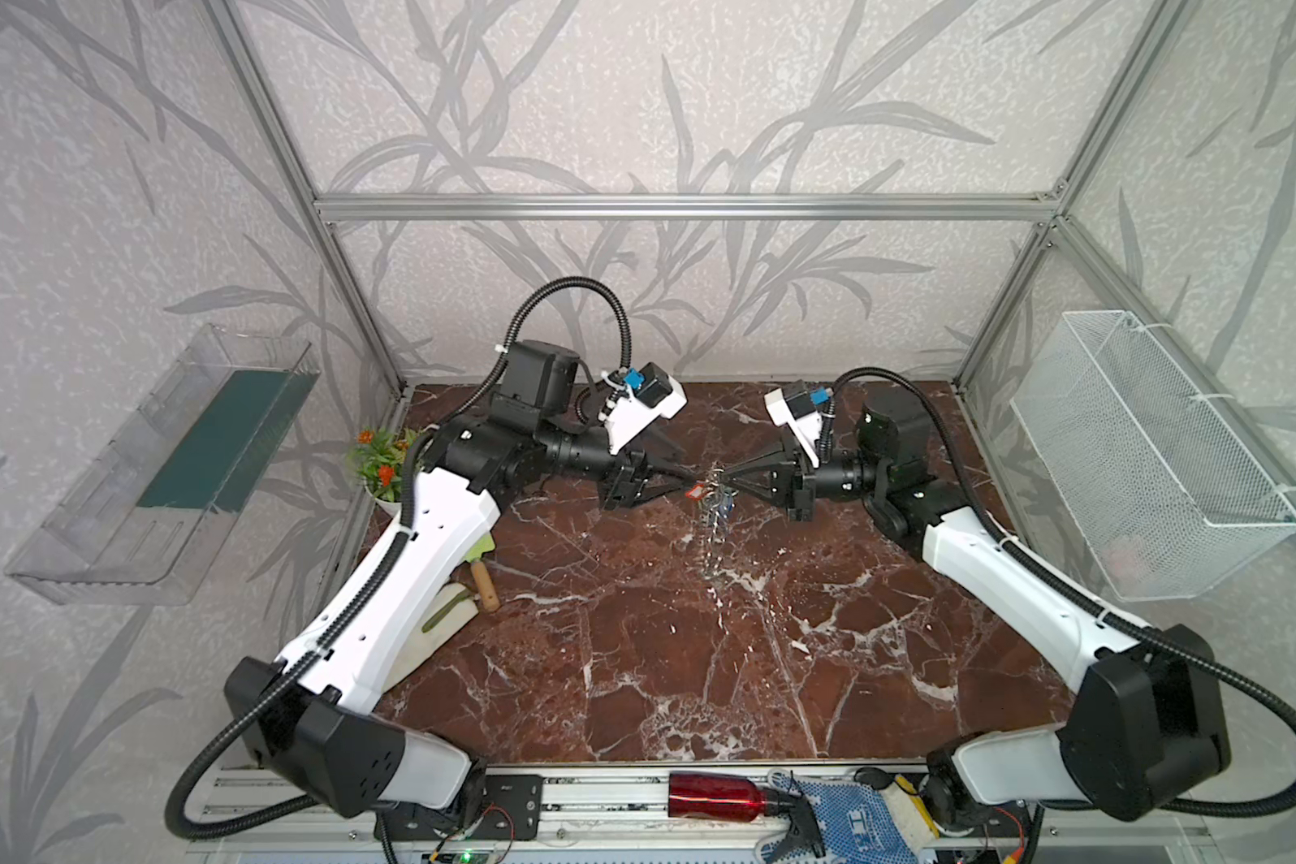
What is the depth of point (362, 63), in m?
0.824
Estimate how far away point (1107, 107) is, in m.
0.856
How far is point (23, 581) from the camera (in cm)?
53.5
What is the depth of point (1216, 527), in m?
0.605
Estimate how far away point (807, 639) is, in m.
0.894
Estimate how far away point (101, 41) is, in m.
0.623
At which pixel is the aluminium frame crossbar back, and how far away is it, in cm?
(989, 207), 97.7 cm
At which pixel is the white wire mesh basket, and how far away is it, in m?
(1162, 512), 0.780 m
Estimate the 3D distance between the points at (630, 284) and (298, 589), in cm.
76.1
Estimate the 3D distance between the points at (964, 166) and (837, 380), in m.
0.539
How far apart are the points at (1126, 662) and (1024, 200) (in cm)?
81.9
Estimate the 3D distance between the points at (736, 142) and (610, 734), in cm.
88.2
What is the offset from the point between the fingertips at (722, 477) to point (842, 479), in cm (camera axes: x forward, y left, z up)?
-4.0, -13.0, 0.0
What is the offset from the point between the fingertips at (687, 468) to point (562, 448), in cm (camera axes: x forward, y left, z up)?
-7.9, 12.7, 2.5
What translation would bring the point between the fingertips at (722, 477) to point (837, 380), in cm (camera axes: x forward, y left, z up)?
-3.4, -12.6, 11.1
